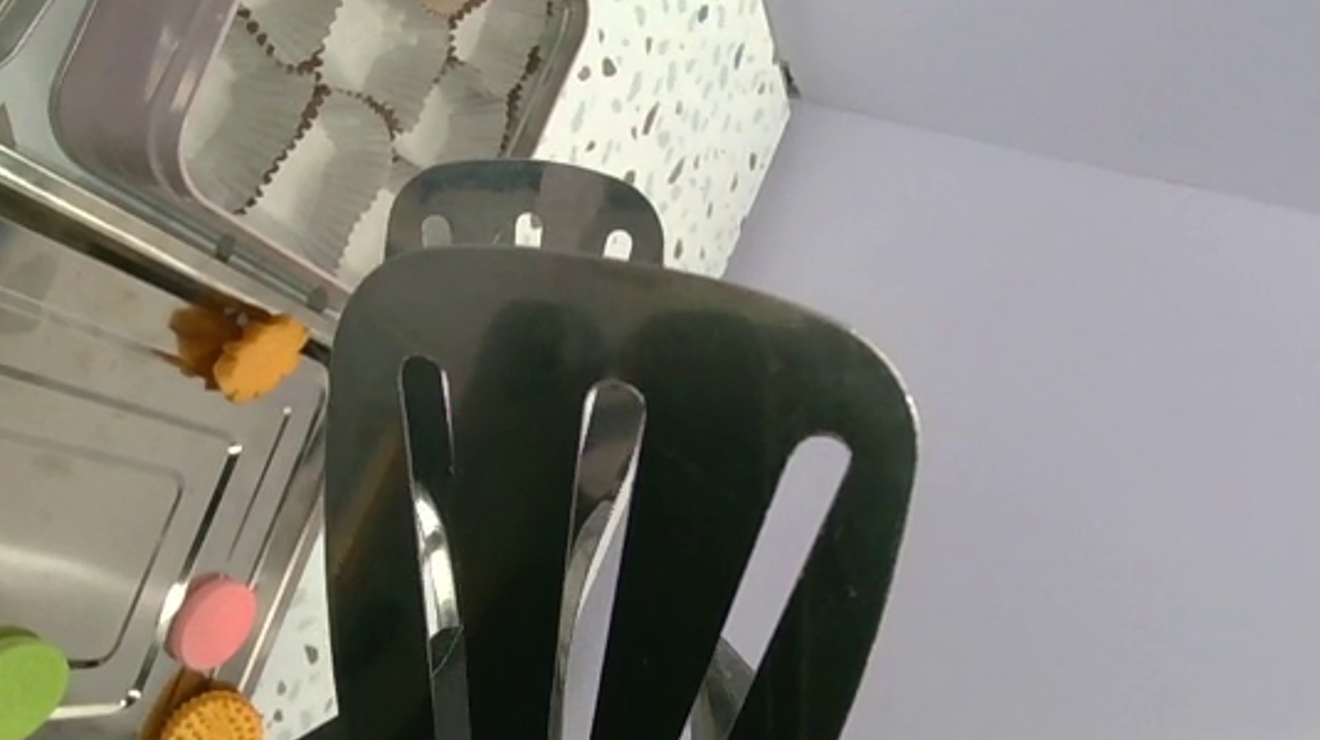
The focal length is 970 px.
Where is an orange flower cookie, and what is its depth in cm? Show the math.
Location: (260, 358)
Edge pixels: (225, 396), (296, 319)
Span in the image = √((296 - 225)² + (396 - 319)²) = 105 px
True span ≈ 4.2 cm
Depth = focal length × true span / span in the image = 970 × 4.2 / 105 = 38.8 cm
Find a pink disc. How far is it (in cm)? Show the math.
Location: (215, 617)
Edge pixels: (188, 667), (239, 582)
Span in the image = √((239 - 188)² + (667 - 582)²) = 99 px
True span ≈ 4.3 cm
Depth = focal length × true span / span in the image = 970 × 4.3 / 99 = 42.1 cm
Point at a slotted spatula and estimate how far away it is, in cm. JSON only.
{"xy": [474, 351], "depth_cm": 7.1}
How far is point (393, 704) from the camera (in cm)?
8.1
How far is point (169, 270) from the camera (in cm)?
35.7
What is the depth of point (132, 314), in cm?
35.2
